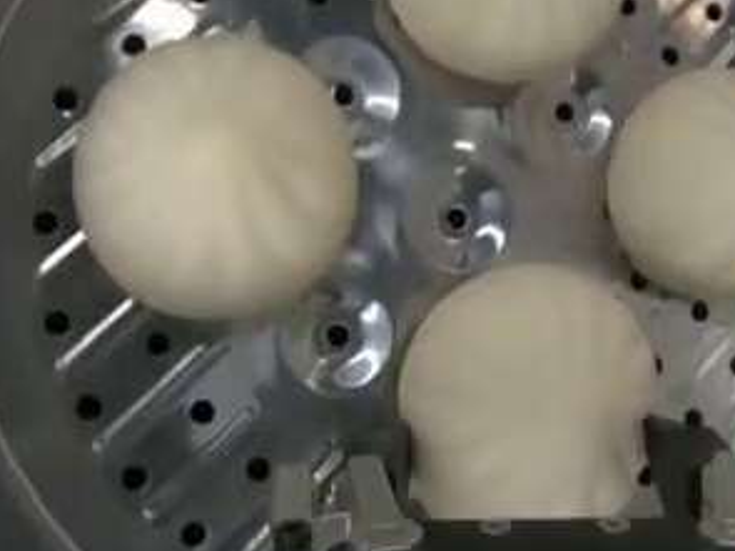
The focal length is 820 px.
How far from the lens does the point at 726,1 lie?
0.264m

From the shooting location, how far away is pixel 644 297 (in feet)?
0.843

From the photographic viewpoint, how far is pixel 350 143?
23.5 centimetres

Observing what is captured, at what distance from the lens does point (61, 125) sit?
0.817 ft

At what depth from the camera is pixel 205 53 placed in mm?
219

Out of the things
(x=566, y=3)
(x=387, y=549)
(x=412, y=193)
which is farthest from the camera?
(x=412, y=193)

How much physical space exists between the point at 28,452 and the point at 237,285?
0.247 feet

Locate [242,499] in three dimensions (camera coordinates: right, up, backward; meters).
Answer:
(-0.034, -0.064, -0.244)

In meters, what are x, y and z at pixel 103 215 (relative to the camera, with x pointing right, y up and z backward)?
(-0.064, 0.015, -0.216)

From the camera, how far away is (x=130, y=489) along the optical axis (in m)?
0.243

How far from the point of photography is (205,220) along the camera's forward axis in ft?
0.685

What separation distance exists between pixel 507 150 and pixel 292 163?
79mm

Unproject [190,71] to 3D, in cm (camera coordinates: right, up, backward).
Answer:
(-4.3, 5.1, -21.4)

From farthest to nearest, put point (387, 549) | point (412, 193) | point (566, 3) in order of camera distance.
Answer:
point (412, 193), point (566, 3), point (387, 549)

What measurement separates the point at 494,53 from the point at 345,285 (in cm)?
8.2

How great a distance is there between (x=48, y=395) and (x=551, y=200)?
0.515ft

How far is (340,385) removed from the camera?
0.249 metres

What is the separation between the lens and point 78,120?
0.250m

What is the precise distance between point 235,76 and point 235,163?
0.080ft

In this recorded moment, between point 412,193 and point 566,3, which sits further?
point 412,193

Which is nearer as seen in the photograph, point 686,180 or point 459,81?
point 686,180

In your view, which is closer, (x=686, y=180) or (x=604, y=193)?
(x=686, y=180)

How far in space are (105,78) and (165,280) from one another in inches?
2.86
